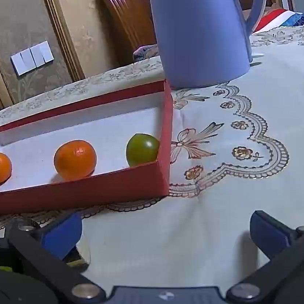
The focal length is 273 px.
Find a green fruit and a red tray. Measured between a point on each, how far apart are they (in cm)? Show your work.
Green fruit: at (141, 149), depth ≈ 22.6 cm
Red tray: at (53, 196), depth ≈ 21.5 cm
Offset across the image ≈ 8.5 cm
Depth offset = 22.6 − 21.5 = 1.1 cm
Distance = √(offset across the image² + depth offset²) = √(8.5² + 1.1²) = 8.6 cm
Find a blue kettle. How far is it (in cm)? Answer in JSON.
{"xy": [199, 14], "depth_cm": 36.0}
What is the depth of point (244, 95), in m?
0.332
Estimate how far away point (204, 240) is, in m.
0.162
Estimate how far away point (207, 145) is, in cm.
25.6
